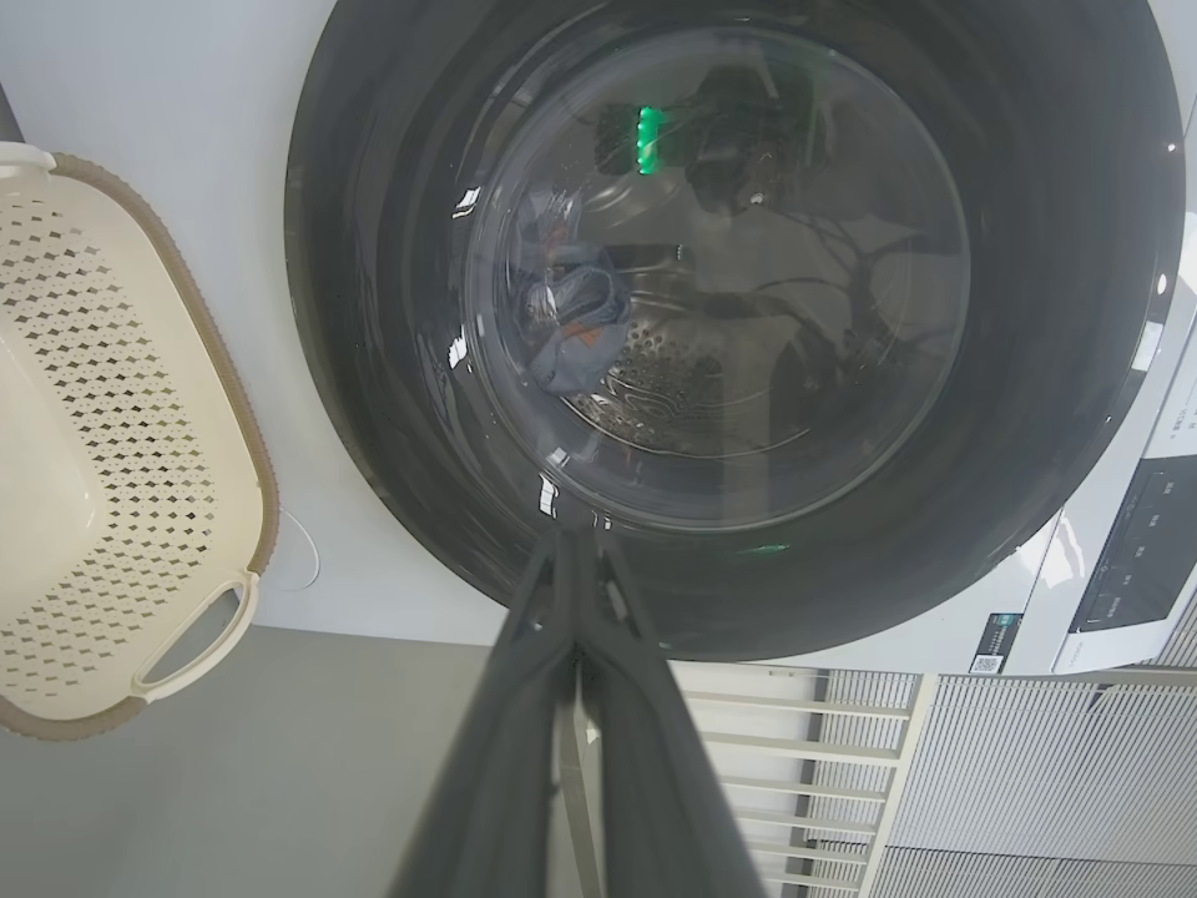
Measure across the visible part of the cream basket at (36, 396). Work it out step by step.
Physical size ≈ 29.0 cm
Edges: (36, 150), (36, 735)
Size in the image = 735 - 150 = 585 px
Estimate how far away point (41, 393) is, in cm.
40.8
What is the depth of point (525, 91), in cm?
32.1
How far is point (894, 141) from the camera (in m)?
0.317
